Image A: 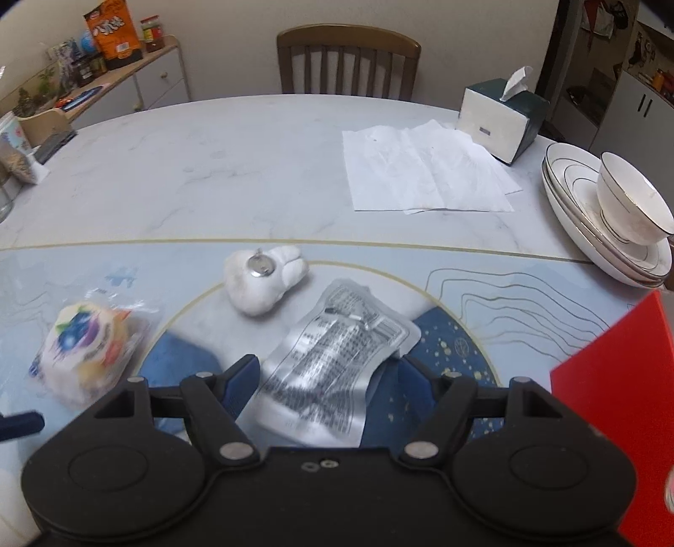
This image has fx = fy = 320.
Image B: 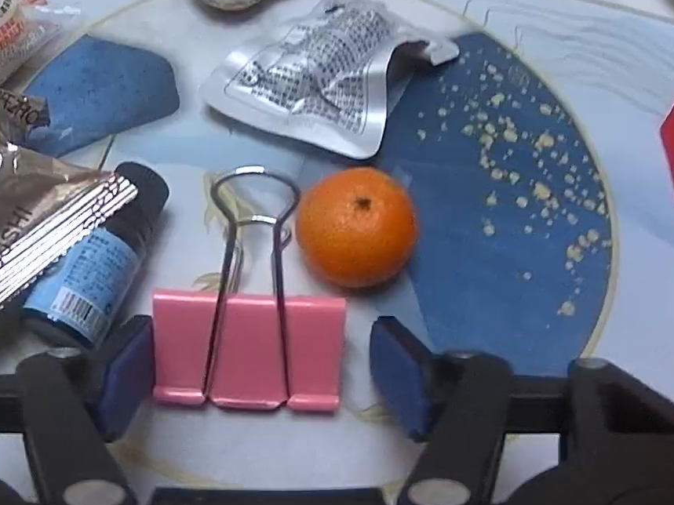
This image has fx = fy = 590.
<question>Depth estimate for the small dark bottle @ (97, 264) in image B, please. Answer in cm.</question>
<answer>The distance between the lens and the small dark bottle @ (97, 264) in image B is 16.0 cm.</answer>
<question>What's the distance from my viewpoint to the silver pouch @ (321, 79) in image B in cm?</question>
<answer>Seen from the camera, the silver pouch @ (321, 79) in image B lies at a depth of 22.5 cm.</answer>
